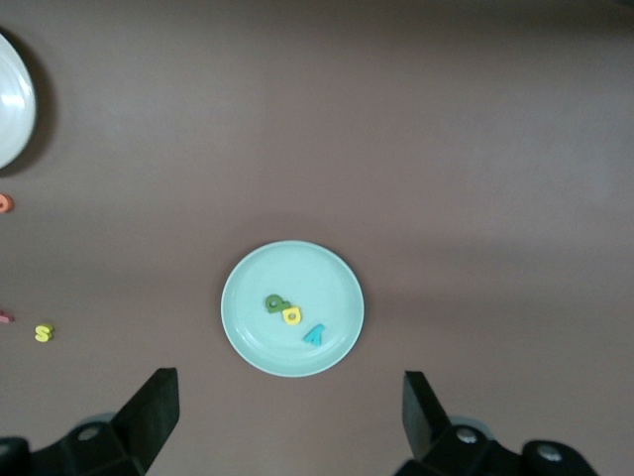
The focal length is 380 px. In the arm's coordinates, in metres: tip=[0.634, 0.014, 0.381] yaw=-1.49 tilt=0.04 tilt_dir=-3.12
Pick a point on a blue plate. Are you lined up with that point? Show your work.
Blue plate: pixel (298, 272)
Going straight down, the gripper lands at: (309, 243)
Gap right in the image: about -0.017 m
Gap up in the image: about -0.045 m
Image right, in the arm's axes = (cos(yaw), sin(yaw)) = (cos(-1.49), sin(-1.49)) = (0.081, -0.997)
Image up, in the arm's axes = (-sin(yaw), cos(yaw)) = (0.997, 0.081)
Move = gap right * image right + gap up * image up = -0.017 * (0.081, -0.997) + (-0.045) * (0.997, 0.081) = (-0.046, 0.013) m
Target = tip + move = (0.634, 0.014) + (-0.046, 0.013) = (0.588, 0.027) m
Length of the move = sqrt((-0.046)^2 + 0.013^2) = 0.048 m
Lined up (within 0.02 m)? 0.048 >= 0.02, so no
